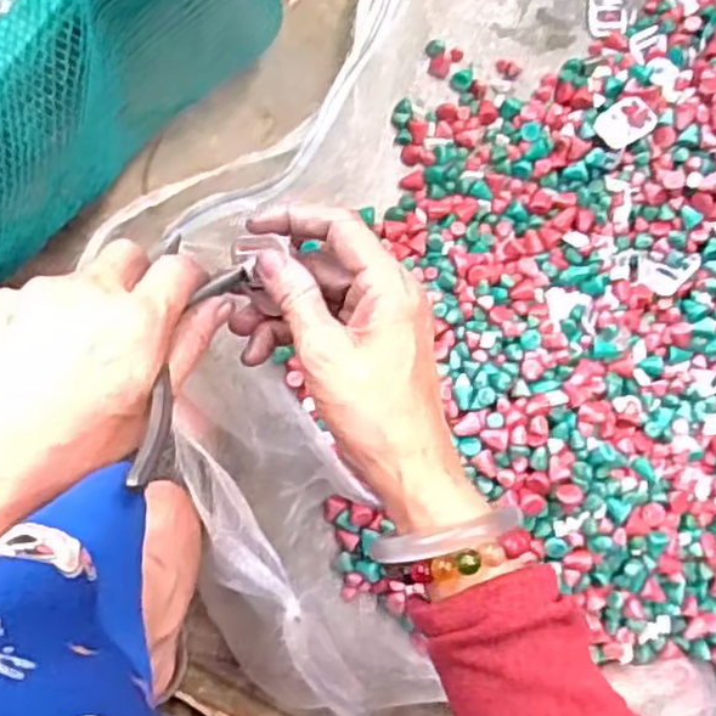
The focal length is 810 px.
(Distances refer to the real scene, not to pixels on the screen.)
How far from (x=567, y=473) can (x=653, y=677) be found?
0.530 feet

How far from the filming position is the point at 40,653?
215mm

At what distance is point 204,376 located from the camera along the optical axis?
49.8cm

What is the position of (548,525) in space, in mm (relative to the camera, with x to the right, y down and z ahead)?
(120, 105, 511)

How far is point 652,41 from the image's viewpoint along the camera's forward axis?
1.906 feet

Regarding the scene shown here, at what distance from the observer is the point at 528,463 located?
0.508 m

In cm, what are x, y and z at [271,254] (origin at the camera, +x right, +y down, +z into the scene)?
(-3.7, -4.4, 34.3)

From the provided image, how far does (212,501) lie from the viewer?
46.7cm

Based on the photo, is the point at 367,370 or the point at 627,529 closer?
the point at 367,370

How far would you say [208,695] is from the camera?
52.6cm

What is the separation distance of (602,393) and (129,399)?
34.5 cm

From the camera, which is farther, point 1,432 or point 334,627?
point 334,627

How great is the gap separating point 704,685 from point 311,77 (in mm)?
494

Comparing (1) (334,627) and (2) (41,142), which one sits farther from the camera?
(1) (334,627)

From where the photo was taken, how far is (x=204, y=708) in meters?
0.526

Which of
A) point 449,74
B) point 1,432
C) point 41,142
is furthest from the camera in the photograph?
point 449,74

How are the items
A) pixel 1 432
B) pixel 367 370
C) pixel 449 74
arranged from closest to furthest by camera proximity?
pixel 1 432, pixel 367 370, pixel 449 74

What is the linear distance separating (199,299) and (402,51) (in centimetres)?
30.8

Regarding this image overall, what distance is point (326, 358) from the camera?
0.317 meters

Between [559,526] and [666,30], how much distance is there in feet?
1.193

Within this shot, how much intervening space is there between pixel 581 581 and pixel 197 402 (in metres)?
0.266

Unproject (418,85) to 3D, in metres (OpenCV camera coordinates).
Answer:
(0.043, -0.192, 0.564)

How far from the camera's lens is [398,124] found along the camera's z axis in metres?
0.561
